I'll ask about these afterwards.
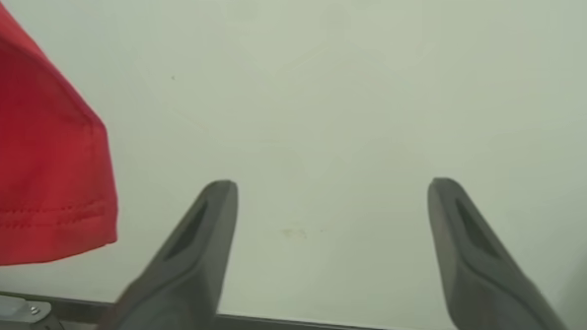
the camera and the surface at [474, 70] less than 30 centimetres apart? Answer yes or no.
no
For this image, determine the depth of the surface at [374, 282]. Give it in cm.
62.6 centimetres
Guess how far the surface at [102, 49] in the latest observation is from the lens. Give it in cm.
60.3 centimetres
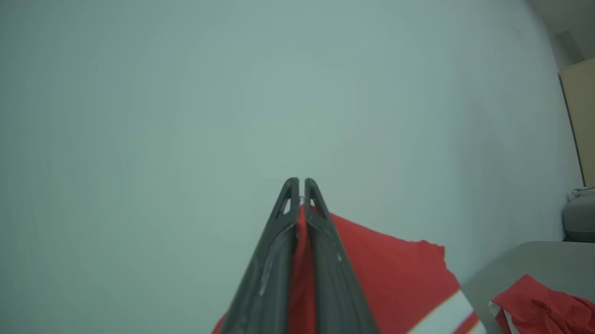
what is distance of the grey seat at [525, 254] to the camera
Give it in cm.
88.0 centimetres
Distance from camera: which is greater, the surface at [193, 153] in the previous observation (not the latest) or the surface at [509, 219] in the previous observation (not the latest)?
the surface at [193, 153] in the previous observation (not the latest)
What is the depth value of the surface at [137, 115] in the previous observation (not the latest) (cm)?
63.0 centimetres
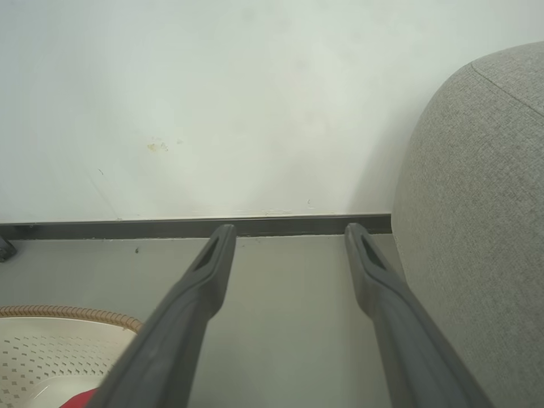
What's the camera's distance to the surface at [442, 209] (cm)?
22.5 centimetres
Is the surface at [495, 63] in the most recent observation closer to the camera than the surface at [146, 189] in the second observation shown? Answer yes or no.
yes
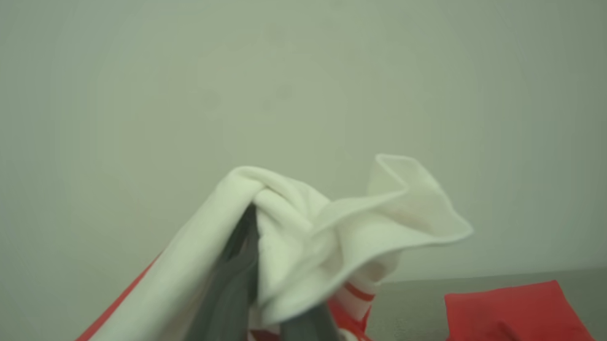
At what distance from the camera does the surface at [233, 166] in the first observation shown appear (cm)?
61.5 centimetres
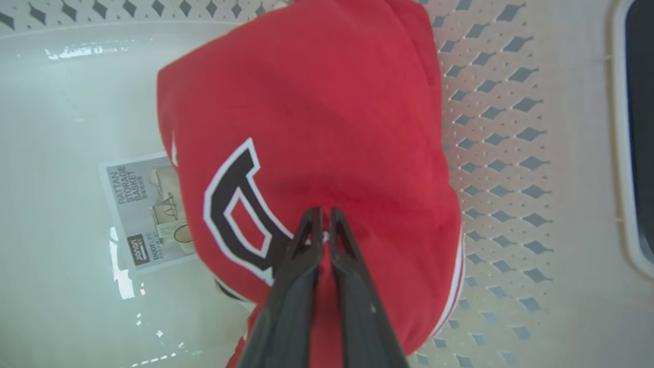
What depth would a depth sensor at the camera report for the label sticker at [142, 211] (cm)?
15.5 centimetres
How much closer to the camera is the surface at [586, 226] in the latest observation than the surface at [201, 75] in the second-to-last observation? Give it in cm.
38.9 centimetres
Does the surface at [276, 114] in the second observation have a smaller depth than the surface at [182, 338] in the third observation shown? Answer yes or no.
no
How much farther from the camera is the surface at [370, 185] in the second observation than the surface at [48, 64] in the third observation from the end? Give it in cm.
21.2 centimetres
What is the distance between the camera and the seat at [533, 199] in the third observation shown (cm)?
13.5 centimetres
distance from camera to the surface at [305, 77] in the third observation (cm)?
37.2 centimetres
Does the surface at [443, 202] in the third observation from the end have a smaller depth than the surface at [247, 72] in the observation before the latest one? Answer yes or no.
yes
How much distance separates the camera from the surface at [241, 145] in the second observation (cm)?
47.0 centimetres
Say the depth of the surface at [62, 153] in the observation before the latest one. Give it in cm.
50.0 centimetres
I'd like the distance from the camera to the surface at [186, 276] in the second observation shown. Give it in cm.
40.1 centimetres
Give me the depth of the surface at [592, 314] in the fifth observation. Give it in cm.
10.1 centimetres
